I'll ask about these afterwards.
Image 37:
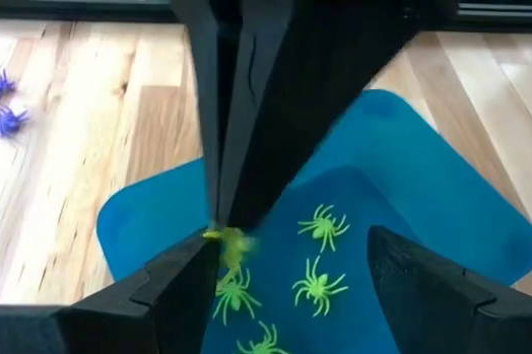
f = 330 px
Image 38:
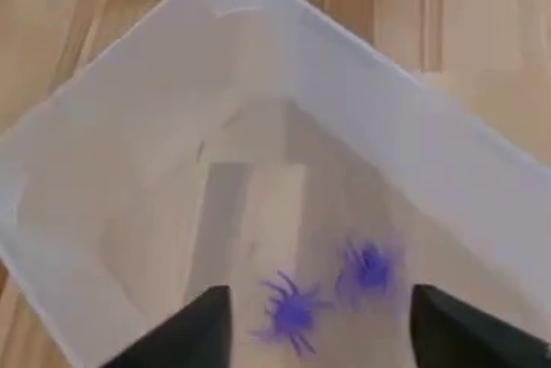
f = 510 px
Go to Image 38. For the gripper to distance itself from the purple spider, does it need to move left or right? left
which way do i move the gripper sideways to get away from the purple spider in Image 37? right
